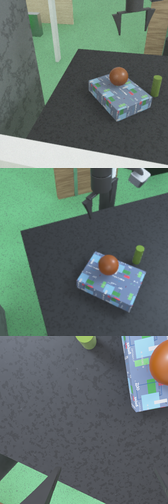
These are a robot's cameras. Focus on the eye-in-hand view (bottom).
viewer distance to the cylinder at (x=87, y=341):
22.9 centimetres
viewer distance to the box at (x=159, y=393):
26.6 centimetres
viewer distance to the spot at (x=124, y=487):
38.9 centimetres
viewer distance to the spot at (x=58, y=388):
33.3 centimetres
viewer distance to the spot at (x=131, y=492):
39.1 centimetres
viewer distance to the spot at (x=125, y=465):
36.9 centimetres
